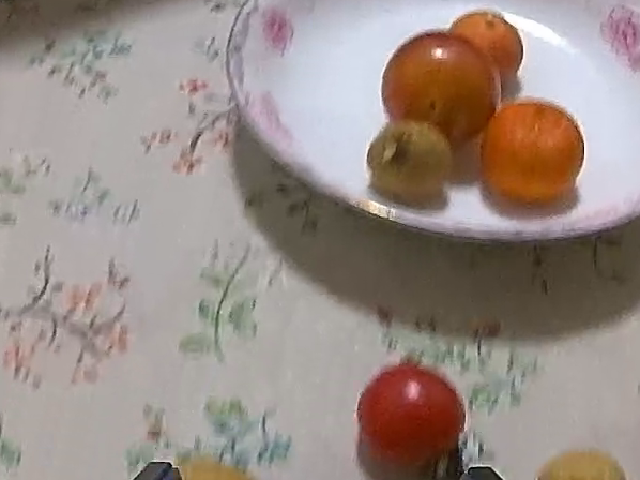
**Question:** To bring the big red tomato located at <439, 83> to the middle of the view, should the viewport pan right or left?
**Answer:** Right

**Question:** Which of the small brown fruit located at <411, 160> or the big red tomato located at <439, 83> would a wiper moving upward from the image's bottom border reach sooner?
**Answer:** The small brown fruit

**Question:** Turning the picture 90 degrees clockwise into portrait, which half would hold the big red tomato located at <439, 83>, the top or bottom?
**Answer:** Bottom

